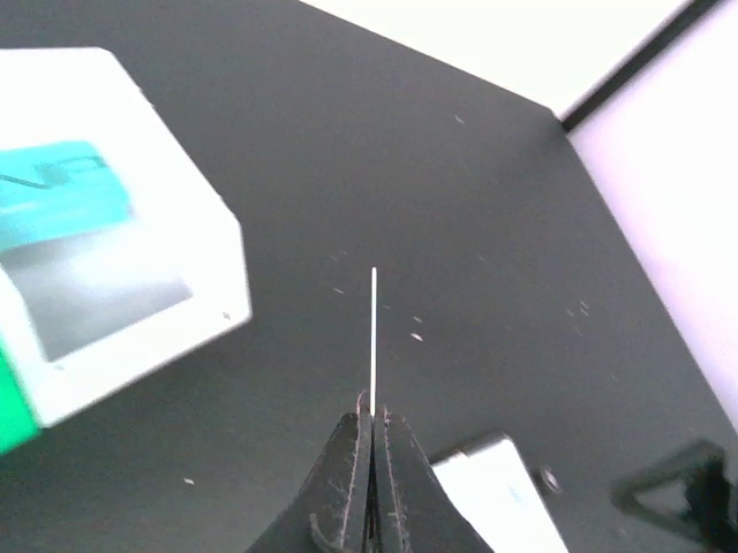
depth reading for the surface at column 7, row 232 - 250 millimetres.
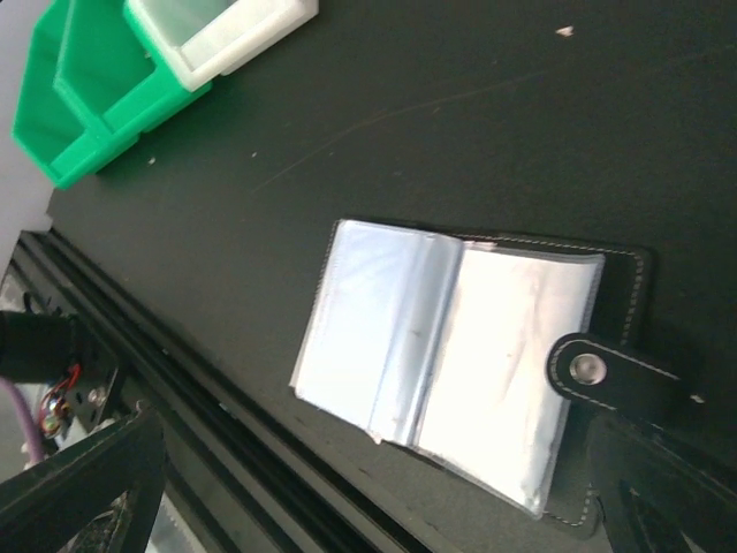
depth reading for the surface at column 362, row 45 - 278 millimetres.
